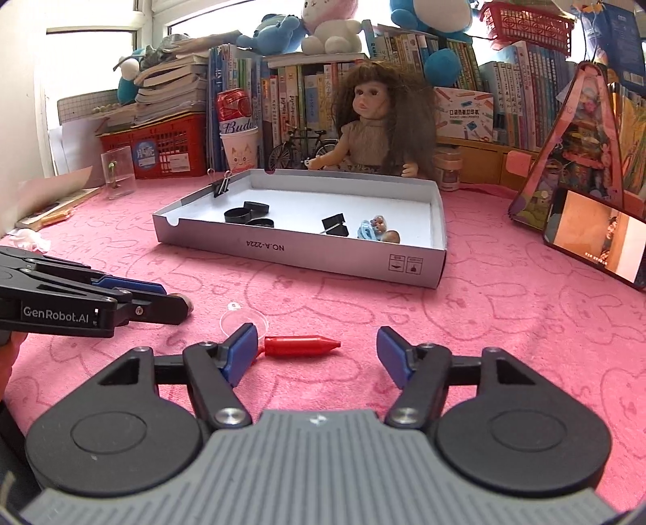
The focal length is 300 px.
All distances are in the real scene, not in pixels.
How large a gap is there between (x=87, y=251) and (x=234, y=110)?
370 millimetres

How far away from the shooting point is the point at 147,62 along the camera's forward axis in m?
0.609

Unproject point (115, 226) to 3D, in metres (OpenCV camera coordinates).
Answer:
(-0.308, -0.046, 0.377)

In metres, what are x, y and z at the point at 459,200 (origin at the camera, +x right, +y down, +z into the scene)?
(0.227, -0.092, 0.446)

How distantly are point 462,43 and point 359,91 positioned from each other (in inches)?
11.09

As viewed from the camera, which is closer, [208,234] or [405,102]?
[208,234]

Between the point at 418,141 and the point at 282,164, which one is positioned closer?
the point at 418,141

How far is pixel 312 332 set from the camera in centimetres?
19.6

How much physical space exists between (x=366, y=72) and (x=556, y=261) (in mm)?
381

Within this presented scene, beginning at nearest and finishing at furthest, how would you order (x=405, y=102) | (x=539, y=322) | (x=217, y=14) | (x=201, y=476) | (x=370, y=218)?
(x=201, y=476), (x=539, y=322), (x=370, y=218), (x=405, y=102), (x=217, y=14)

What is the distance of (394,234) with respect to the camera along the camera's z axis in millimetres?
288

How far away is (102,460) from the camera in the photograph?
0.112ft

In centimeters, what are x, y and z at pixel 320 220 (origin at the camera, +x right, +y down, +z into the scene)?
(0.1, -4.5, 36.3)

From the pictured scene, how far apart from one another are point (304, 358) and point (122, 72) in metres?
0.862

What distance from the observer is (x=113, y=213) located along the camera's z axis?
0.442 meters

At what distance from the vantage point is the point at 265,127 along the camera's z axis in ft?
2.004

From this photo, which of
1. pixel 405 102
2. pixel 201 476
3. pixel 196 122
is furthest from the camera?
pixel 196 122

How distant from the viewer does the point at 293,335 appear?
7.61 inches

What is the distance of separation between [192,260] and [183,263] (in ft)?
0.034

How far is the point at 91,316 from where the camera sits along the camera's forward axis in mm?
110

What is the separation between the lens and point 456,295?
0.226 metres

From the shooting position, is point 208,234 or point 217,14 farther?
point 217,14

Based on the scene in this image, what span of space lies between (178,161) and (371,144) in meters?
0.457
